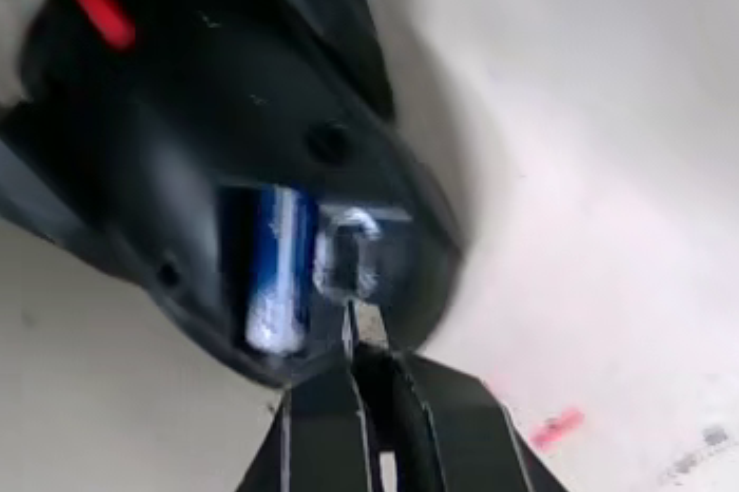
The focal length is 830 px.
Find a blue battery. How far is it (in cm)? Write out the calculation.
Position in the image: (283, 224)
Opposite edges: (274, 353), (290, 189)
Size in the image = sqrt((290 - 274)^2 + (353 - 189)^2) = 165 px
True size ≈ 3.4 cm
Distance = focal length * true size / size in the image = 830 * 3.4 / 165 = 17.1 cm
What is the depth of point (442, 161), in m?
0.176
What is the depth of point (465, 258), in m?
0.178
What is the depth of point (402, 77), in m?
0.175
